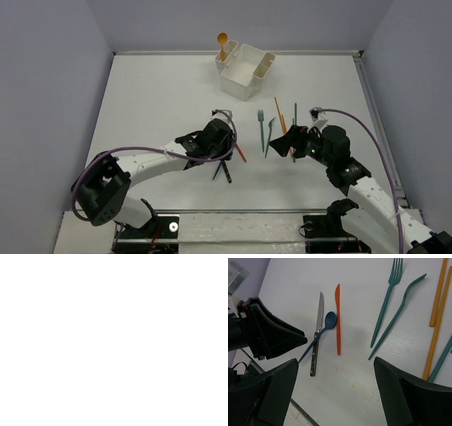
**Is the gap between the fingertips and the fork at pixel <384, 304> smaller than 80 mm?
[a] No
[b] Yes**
[a]

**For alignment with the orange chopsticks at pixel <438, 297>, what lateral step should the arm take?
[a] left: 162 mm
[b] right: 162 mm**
[b]

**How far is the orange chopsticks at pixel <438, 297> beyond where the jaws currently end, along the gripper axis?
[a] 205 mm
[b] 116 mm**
[b]

